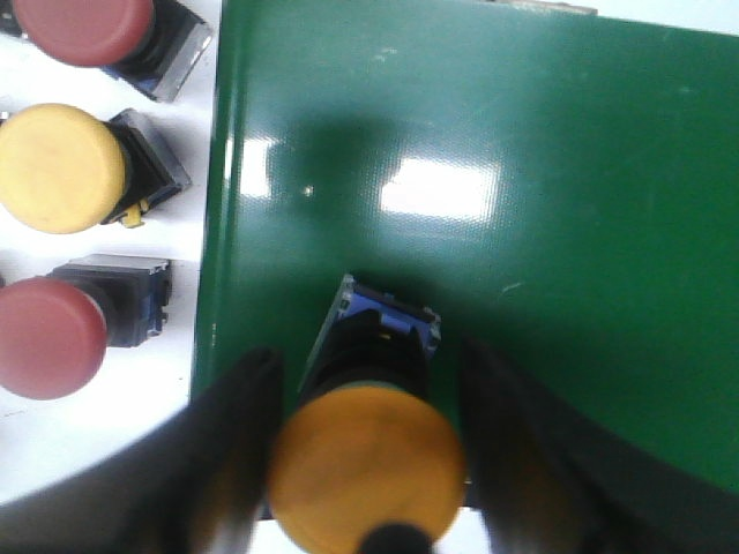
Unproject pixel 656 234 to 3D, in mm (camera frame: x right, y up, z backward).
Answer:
(91, 5, -182)

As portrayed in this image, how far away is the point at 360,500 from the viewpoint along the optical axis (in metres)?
0.102

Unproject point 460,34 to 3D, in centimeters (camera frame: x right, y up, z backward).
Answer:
(2.7, 6.5, -17.0)

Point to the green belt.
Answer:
(520, 208)

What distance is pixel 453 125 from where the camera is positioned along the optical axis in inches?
6.86

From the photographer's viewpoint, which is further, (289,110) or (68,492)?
(289,110)

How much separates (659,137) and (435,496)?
0.134 metres

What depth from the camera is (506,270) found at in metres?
0.182

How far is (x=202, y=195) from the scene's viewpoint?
0.799 ft

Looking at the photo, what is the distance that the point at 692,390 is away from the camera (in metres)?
0.190

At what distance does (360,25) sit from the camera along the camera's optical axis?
0.168m

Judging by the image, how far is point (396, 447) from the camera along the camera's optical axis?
0.103 m

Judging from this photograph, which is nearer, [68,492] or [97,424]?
[68,492]

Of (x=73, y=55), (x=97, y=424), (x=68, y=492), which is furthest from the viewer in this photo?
(x=97, y=424)

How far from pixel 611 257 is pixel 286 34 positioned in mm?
122

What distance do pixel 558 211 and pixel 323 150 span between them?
7.6 centimetres

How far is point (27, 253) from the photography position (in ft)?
0.804

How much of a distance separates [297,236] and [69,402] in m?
0.153

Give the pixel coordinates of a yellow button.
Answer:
(367, 468)
